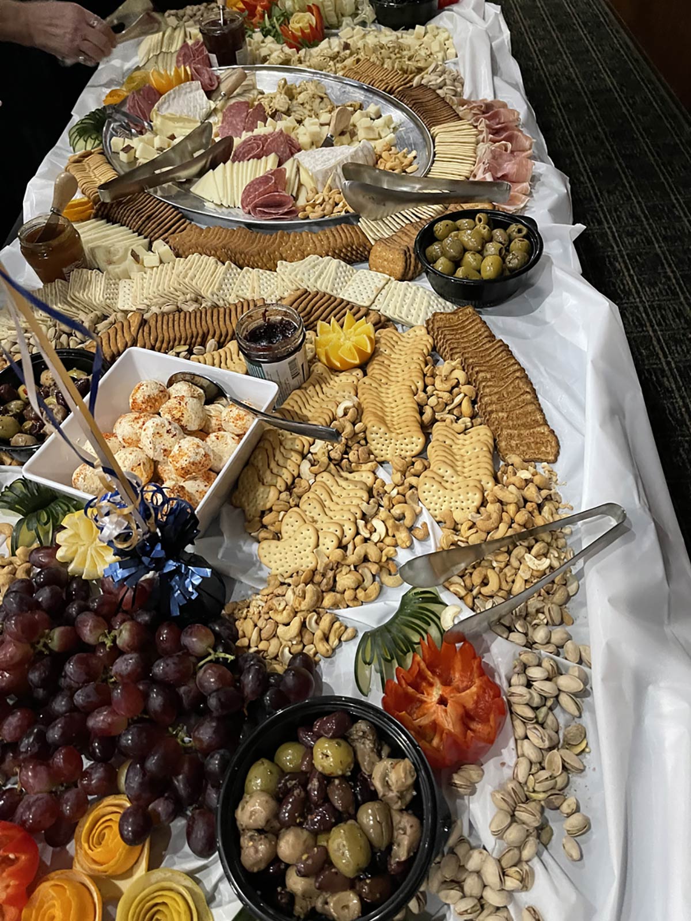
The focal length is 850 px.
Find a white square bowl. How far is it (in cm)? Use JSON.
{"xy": [117, 403], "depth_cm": 84.8}
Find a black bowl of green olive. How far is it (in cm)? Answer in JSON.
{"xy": [478, 255], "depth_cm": 97.2}
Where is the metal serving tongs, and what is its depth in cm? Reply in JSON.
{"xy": [477, 552], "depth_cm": 75.2}
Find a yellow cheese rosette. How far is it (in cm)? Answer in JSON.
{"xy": [108, 848], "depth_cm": 62.2}
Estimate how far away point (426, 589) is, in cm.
74.9
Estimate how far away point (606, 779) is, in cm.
63.7
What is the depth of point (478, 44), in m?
1.42
